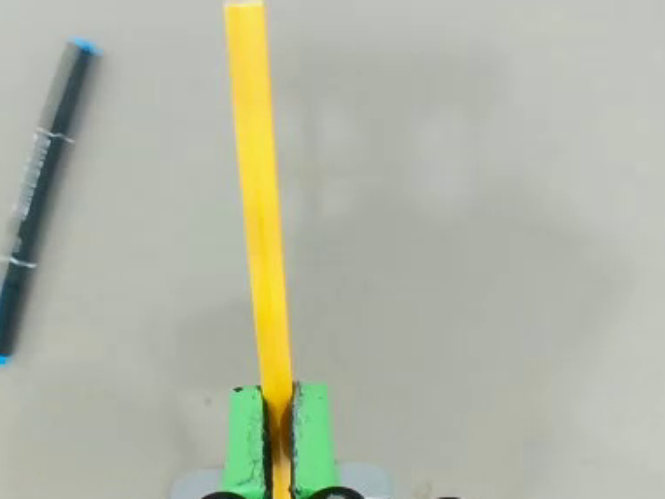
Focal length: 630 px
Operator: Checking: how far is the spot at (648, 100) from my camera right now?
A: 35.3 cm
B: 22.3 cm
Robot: B: 22.3 cm
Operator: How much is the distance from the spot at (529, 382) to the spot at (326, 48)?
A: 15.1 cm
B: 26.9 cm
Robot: A: 15.1 cm
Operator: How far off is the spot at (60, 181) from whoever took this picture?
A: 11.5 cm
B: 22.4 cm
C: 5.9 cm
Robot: B: 22.4 cm
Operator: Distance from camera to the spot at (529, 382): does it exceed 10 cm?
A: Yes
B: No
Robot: A: Yes
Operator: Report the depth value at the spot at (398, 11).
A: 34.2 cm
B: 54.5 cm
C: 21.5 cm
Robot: C: 21.5 cm
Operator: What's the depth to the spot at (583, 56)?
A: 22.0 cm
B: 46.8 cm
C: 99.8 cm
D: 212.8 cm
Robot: A: 22.0 cm
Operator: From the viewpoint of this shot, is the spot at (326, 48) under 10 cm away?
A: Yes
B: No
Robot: B: No
